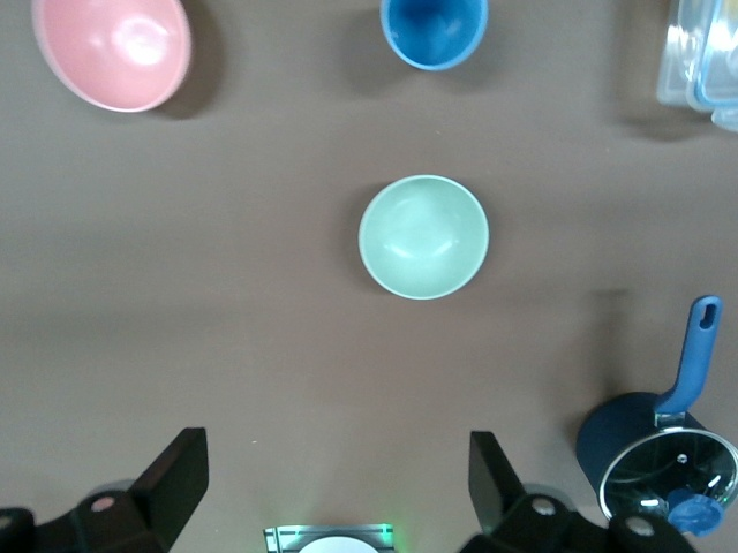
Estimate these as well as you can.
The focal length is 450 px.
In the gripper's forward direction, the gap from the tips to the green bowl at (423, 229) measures 14 inches.
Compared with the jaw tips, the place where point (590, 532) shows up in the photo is lower.
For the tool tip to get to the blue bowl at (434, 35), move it 3 inches right, 11 inches up and 13 inches forward.
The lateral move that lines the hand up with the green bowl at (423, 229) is 3 inches right.
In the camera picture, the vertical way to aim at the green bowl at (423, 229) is up.
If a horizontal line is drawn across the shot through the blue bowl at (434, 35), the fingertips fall below it.
